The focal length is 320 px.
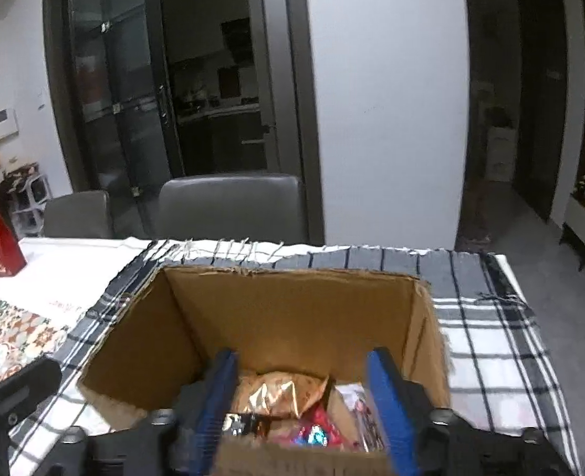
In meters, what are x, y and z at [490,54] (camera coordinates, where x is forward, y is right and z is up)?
(2.483, 1.984, 1.941)

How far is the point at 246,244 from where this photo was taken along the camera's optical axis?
632 millimetres

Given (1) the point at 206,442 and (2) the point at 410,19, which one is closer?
(1) the point at 206,442

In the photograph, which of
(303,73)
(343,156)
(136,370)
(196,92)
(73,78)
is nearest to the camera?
(136,370)

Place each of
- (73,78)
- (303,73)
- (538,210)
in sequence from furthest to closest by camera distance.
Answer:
(538,210), (73,78), (303,73)

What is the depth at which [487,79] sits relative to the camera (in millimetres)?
2627

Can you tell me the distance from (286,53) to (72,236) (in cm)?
107.1

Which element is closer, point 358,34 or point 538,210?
point 358,34

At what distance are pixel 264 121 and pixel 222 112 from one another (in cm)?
196.0

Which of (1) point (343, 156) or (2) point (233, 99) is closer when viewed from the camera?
(1) point (343, 156)

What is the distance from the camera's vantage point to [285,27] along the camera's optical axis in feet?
3.770

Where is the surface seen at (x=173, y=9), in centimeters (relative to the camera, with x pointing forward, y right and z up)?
(286.7, -138.1, 266.5)

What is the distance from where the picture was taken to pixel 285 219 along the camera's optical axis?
0.651 metres

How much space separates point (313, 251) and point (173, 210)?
35.6 cm

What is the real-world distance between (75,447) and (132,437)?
17 millimetres

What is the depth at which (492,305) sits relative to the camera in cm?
40.2

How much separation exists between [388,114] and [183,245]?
0.910 metres

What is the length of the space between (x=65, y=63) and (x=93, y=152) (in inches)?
24.63

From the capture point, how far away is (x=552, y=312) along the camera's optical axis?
1238 mm

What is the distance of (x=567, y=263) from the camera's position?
1.564 metres

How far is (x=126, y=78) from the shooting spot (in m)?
1.415

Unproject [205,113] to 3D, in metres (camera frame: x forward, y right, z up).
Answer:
(3.303, -0.956, 1.382)

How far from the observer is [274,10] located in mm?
1171
